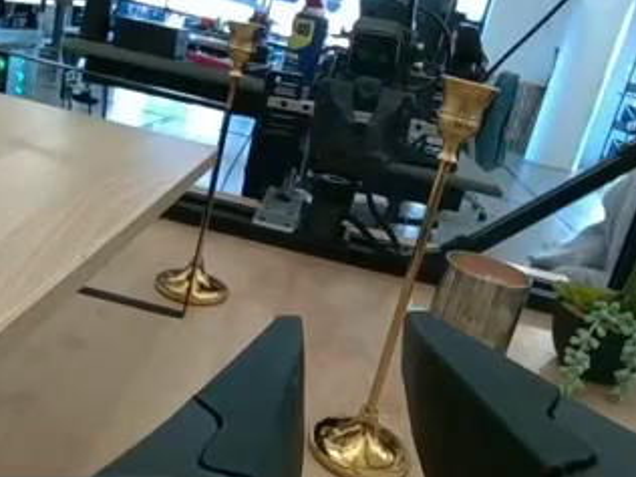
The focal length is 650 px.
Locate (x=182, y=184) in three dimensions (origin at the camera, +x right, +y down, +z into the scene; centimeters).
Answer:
(-8.5, -3.4, 40.1)

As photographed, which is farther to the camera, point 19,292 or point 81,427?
point 81,427

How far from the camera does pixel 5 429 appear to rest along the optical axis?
364mm

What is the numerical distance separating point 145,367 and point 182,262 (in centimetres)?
21.1

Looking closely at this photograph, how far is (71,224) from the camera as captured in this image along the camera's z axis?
27.8cm

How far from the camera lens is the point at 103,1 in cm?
107.4

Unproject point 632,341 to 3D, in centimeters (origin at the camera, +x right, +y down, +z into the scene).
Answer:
(28.2, 9.2, 59.9)

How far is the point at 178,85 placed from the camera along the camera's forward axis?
109.8cm

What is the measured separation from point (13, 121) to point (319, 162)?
37.8 centimetres

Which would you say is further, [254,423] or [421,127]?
[421,127]

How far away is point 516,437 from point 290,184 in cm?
93.1

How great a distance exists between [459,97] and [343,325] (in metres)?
0.309

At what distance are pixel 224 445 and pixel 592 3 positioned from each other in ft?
15.163

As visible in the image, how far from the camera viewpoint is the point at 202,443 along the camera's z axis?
6.4 centimetres

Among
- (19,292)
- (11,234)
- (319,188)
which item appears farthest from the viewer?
(319,188)

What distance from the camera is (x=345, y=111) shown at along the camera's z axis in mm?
572

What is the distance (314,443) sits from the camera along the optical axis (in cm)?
42.5

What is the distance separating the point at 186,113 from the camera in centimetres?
114.7

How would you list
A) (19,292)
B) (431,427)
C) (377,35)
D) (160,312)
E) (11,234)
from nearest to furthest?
(431,427) → (19,292) → (11,234) → (160,312) → (377,35)

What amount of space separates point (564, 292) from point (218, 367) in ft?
1.204

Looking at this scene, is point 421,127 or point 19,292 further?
point 421,127

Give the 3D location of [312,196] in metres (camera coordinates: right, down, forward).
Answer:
(-0.008, -0.051, 0.788)

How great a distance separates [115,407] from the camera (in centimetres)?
41.1
